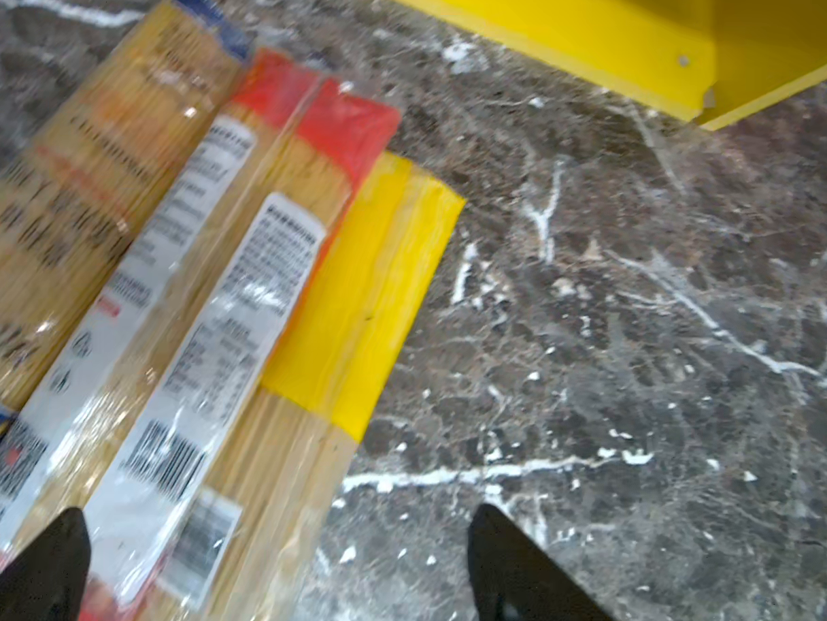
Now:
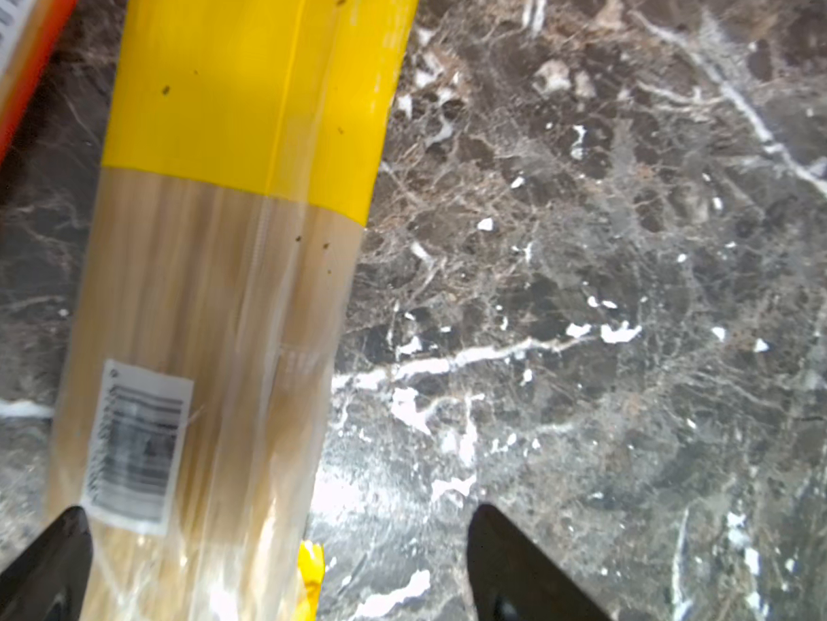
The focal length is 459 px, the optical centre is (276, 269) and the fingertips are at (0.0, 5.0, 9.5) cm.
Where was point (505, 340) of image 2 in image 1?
[557, 456]
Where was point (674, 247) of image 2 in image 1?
[664, 397]
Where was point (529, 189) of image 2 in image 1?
[558, 354]
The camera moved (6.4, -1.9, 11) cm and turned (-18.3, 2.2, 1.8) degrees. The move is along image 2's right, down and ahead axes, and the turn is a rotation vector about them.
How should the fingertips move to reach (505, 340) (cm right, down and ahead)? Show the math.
In image 1: (557, 456)
Lens distortion: small, but non-square pixels can throw off triangulation
Estimated depth ~ 17.8 cm
Right of the camera ~ 8.9 cm
Down from the camera ~ 2.6 cm
From the fingertips = (right, down, depth) - fingertips = (8.9, 2.6, 17.8) - (0.0, 5.0, 9.5) = (8.9, -2.4, 8.3) cm
Between the fingers? no
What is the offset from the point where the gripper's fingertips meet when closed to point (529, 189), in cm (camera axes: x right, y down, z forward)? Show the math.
In image 1: (558, 354)
Lens distortion: small
Corrected for the turn = (558, 354) rotated by (18.3, -2.2, -1.8) degrees = (533, 197)
Parallax in y = 197 - 189 = 8 px, too small to triangulate
Estimated depth ~ 17.5 cm
Right of the camera ~ 9.7 cm
Down from the camera ~ -2.9 cm
From the fingertips = (right, down, depth) - fingertips = (9.7, -2.9, 17.5) - (0.0, 5.0, 9.5) = (9.7, -7.9, 8.0) cm
Between the fingers? no
